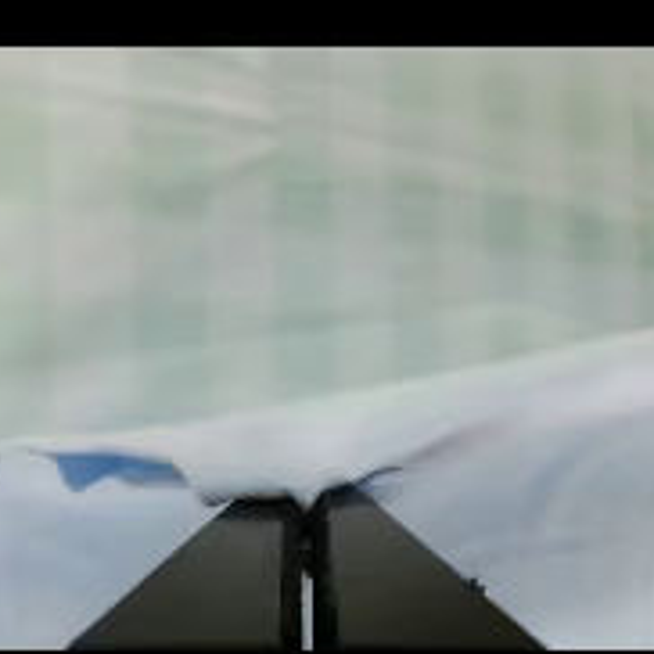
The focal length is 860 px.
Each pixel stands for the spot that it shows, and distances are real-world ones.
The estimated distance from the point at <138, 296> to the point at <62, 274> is 36 mm.
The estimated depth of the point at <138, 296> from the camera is 396 mm.
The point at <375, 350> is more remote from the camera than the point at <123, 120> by 69 mm.
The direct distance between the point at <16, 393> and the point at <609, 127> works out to 449 mm.
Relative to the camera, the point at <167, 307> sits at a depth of 404 mm.
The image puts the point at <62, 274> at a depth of 377 mm.
